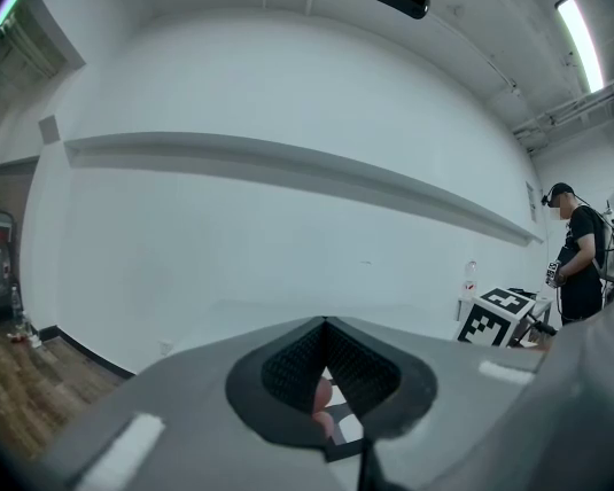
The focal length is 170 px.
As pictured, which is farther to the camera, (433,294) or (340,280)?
(433,294)

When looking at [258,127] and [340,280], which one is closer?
[258,127]

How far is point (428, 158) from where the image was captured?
82.6 cm

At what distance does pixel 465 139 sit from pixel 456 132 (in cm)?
12.8

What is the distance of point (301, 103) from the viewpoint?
70.2cm

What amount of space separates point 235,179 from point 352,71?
0.999m

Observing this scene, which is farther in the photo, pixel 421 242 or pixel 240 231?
pixel 421 242

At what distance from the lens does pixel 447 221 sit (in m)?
1.010

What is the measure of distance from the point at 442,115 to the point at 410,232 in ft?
3.318

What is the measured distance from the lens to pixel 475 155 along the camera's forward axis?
0.938 meters

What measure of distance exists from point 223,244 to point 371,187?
0.838 meters

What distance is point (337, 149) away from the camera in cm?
72.7

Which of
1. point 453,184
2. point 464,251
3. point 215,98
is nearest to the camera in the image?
point 215,98

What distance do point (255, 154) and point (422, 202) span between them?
105.9 centimetres

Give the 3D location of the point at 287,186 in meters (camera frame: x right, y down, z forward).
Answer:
(-0.101, -0.296, 0.838)

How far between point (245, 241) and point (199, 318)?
0.435 meters

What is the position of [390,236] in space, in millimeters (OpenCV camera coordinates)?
(480, -44, 925)

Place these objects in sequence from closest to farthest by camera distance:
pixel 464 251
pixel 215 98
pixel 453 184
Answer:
pixel 215 98 < pixel 453 184 < pixel 464 251

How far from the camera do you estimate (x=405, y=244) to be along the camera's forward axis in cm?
94.1

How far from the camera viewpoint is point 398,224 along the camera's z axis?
935 millimetres

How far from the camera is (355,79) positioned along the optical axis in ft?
2.491

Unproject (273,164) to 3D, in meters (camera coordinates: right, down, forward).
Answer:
(-0.176, -0.412, 0.826)

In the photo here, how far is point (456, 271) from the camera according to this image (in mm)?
1019
